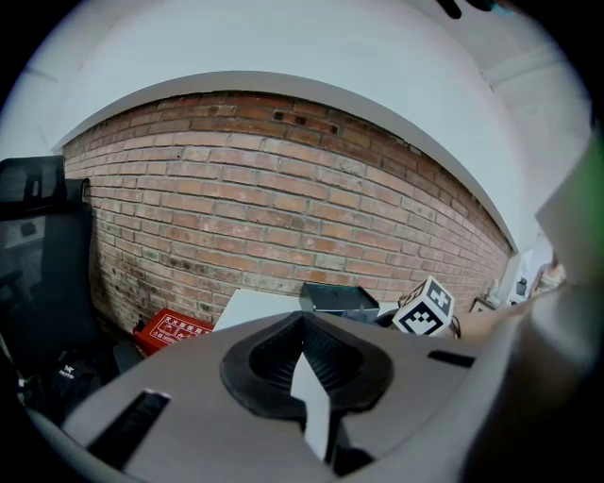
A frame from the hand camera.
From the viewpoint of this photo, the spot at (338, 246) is 50.5 cm away.
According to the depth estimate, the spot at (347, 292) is 49.3 cm from the camera.
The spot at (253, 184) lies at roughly 43.2 cm from the camera.
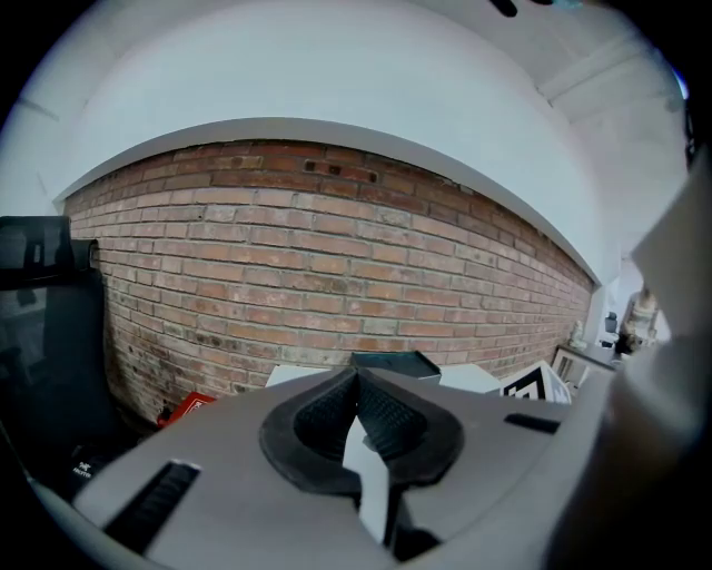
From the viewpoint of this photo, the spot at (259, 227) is 44.1 cm away.
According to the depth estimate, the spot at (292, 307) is 48.1 cm from the camera.
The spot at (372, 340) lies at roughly 53.1 cm from the camera.
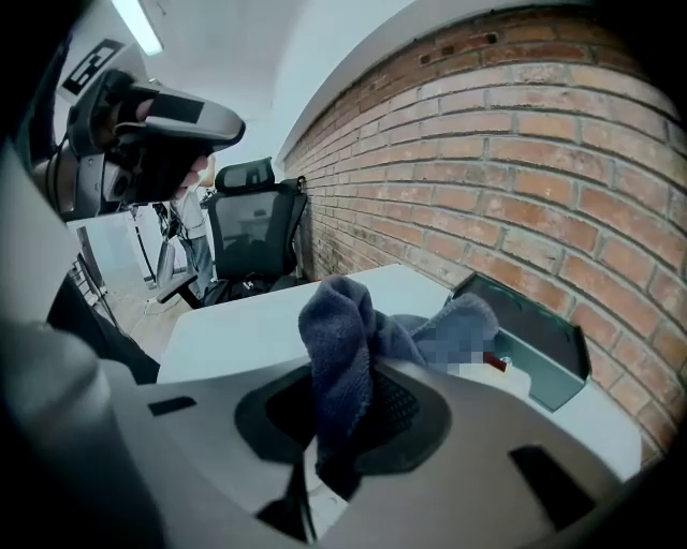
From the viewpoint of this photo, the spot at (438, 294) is 36.7 cm away.
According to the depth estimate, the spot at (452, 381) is 6.1 cm from the camera.
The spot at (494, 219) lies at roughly 25.0 cm from the camera.
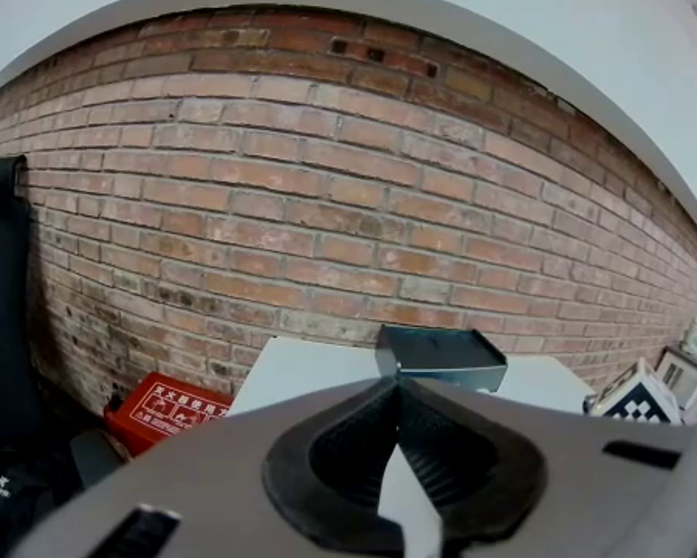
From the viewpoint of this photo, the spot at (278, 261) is 48.7 cm away.
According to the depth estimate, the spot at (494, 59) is 32.6 cm from the camera.
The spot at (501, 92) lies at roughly 35.1 cm from the camera.
